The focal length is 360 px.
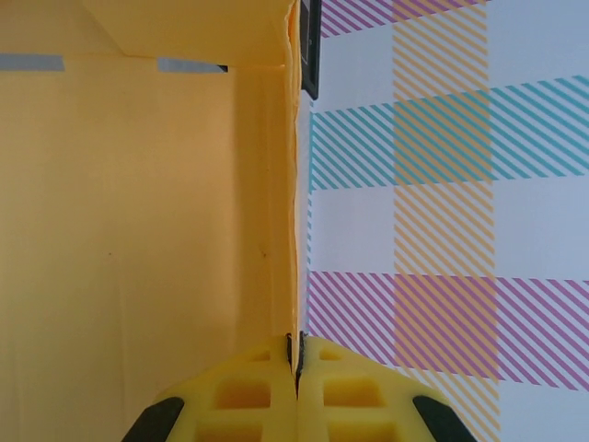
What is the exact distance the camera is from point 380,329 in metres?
0.35

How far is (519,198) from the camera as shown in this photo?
31.6 cm

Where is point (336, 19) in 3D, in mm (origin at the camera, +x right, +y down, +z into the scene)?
(52, -227, 404)

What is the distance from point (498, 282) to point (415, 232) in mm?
82

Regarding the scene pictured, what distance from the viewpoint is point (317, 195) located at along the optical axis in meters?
0.39

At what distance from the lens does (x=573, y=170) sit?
0.990 feet

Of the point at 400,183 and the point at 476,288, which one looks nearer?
the point at 476,288

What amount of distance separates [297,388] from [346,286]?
12.25 inches

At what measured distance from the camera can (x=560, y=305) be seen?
0.30 m

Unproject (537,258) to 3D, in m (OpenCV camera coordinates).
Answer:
(0.211, 0.031, 0.306)

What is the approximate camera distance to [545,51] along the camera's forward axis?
31.9 centimetres

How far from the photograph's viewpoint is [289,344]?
0.08m

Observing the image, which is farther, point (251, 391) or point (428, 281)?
point (428, 281)

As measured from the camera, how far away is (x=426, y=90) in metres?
0.36

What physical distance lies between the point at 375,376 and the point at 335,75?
14.98 inches

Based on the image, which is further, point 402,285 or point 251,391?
point 402,285

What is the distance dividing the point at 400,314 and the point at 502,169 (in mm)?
162
